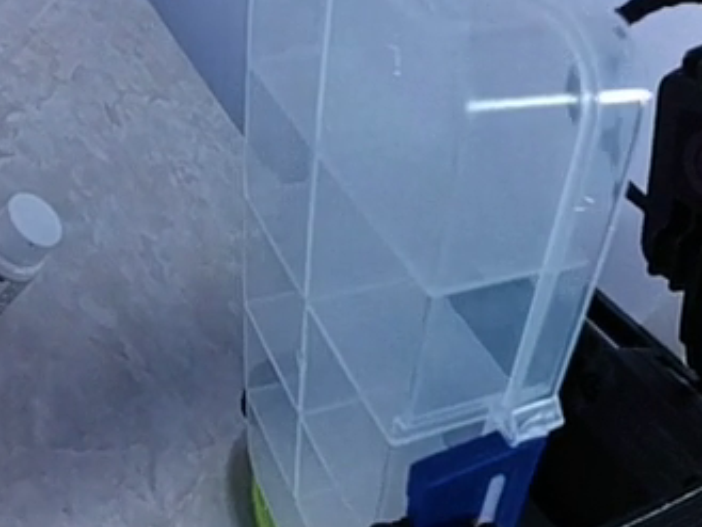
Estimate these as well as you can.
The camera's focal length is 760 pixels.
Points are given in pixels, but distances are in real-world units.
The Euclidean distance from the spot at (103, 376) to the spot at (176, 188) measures 8.1 inches.
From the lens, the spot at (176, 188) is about 21.4 inches away.
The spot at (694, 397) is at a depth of 6.4 inches.
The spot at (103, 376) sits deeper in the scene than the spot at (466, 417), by 11.0 inches.
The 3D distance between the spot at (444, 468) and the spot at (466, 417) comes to 0.3 inches.
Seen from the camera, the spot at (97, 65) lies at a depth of 21.7 inches.
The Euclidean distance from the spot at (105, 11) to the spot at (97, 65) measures 3.6 inches.
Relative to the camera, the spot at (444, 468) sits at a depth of 3.6 inches.
